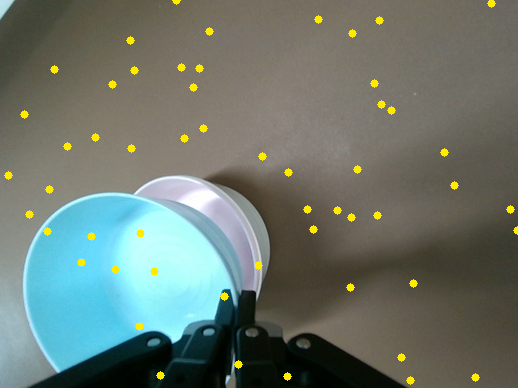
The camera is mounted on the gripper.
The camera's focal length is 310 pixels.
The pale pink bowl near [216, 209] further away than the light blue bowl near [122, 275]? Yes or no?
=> yes
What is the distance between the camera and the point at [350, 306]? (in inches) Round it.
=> 9
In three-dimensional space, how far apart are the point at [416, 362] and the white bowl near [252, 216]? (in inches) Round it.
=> 6
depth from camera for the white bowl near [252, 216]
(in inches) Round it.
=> 9
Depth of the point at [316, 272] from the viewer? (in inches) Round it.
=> 9
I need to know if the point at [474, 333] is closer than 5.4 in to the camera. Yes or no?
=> no
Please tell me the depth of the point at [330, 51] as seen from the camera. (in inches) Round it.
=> 8
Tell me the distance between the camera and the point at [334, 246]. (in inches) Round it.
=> 9
